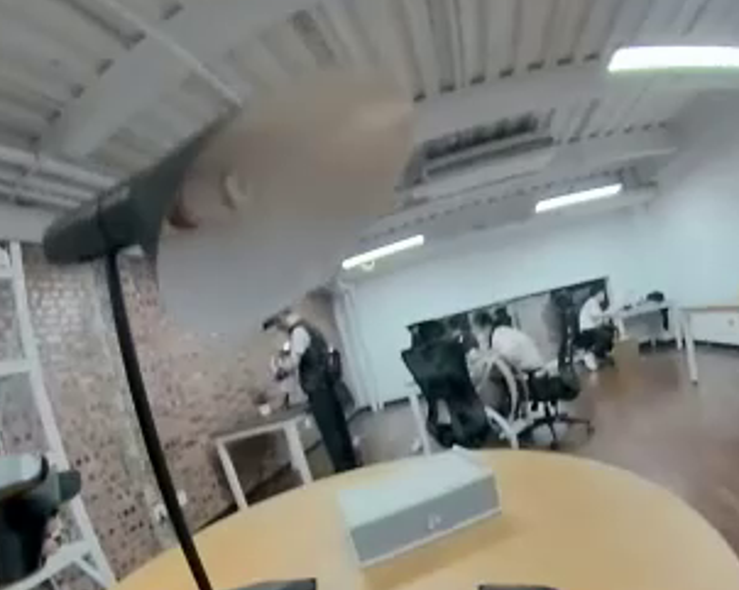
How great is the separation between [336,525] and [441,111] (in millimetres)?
3139

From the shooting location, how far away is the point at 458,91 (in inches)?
115.75

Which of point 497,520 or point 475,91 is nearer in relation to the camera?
point 497,520

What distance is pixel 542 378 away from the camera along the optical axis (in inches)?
96.61

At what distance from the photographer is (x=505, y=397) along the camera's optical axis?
217.1 centimetres

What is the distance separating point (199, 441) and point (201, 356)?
2.594 ft

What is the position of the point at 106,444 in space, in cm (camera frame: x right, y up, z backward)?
(-176.9, -87.8, -202.9)

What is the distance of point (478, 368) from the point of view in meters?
2.18

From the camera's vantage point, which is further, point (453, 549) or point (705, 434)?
point (705, 434)

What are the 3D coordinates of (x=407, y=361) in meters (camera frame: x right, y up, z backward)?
(0.239, -0.411, -2.301)

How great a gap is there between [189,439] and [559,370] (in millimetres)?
2965

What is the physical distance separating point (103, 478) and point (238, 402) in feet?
5.20

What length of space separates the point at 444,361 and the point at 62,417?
237.4 cm

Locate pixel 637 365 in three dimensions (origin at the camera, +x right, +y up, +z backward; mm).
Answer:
(3257, -701, -3795)

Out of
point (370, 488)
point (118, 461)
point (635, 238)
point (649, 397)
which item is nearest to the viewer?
point (370, 488)

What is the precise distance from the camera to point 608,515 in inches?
14.71

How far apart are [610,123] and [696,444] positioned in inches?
137.38

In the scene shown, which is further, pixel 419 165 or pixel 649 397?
pixel 419 165

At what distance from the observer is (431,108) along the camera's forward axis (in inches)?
118.12

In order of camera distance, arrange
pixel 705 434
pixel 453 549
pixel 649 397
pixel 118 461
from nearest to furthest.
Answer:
pixel 453 549, pixel 705 434, pixel 118 461, pixel 649 397

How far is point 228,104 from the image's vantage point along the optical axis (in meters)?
2.52

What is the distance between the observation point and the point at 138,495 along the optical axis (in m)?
2.06

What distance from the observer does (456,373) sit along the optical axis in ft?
6.84
